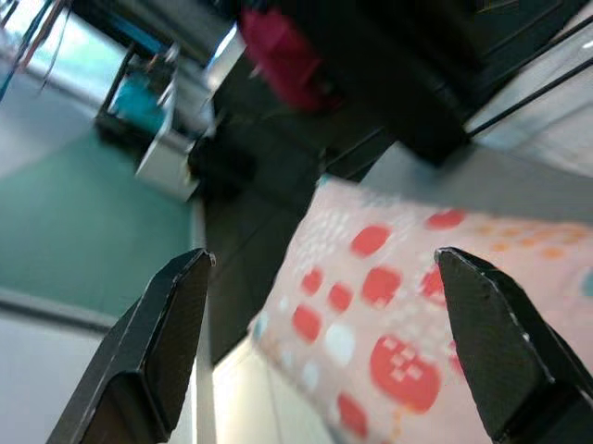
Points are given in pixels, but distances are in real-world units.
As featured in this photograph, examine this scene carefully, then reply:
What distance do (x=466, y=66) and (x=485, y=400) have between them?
0.913m

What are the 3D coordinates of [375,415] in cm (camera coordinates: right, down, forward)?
(8.4, 21.2, 40.4)

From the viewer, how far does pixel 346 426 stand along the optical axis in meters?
0.431

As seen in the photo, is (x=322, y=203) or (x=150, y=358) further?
(x=322, y=203)

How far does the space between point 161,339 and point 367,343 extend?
15.94 inches

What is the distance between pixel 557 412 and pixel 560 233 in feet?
1.307

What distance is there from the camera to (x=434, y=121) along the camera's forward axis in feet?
2.438

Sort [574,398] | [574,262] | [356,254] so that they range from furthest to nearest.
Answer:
[356,254], [574,262], [574,398]

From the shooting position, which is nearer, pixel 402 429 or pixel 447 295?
pixel 447 295

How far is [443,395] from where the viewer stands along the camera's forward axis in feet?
1.180

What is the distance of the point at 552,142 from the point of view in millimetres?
951

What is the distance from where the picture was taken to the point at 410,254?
46.5 centimetres

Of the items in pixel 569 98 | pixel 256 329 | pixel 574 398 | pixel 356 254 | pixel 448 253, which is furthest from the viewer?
pixel 569 98

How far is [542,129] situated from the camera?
3.233ft

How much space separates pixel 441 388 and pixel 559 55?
1082 mm

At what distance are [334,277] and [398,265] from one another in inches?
4.15

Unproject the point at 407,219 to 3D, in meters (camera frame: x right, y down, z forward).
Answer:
(0.150, 0.001, 0.521)

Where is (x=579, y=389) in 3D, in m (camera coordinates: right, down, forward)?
(0.047, 0.029, 0.063)

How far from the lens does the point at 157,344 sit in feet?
0.235

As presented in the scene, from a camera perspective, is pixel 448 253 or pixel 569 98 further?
pixel 569 98

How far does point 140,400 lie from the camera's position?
2.67 inches

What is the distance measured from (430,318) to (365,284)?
0.107 metres

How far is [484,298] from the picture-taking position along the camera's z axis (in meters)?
0.087
